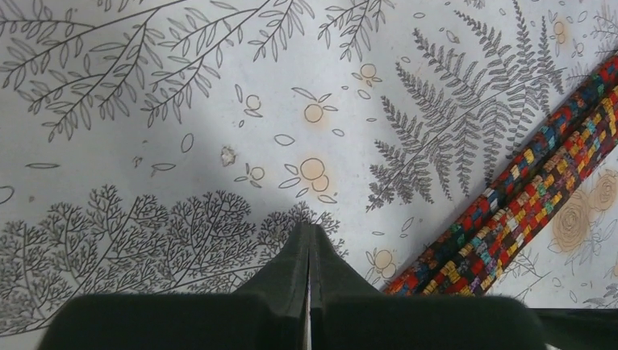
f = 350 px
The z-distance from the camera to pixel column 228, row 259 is 14.1 cm.
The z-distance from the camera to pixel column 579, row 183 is 21.1 cm.
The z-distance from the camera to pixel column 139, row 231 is 12.8 cm.
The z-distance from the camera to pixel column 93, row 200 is 12.1 cm.
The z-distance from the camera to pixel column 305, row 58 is 14.7 cm.
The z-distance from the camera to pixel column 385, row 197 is 16.8 cm.
